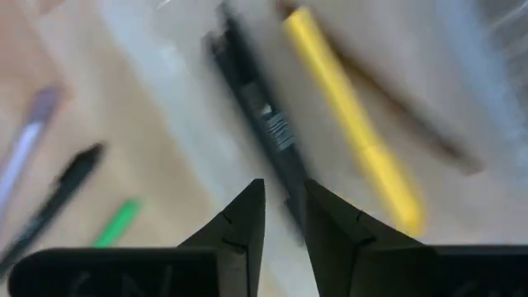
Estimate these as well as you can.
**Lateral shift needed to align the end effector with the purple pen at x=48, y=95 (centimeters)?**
Left: 14.8 cm

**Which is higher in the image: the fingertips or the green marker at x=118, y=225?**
The fingertips

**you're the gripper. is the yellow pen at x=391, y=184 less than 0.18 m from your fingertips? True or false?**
True

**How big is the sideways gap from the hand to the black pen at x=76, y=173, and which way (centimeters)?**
Left: 12.6 cm

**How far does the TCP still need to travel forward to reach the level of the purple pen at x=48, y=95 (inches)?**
Roughly 2.9 in

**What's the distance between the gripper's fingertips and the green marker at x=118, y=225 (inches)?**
Roughly 4.8 in

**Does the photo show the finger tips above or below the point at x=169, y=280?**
Above

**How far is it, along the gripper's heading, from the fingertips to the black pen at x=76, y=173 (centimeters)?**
Roughly 5.1 cm

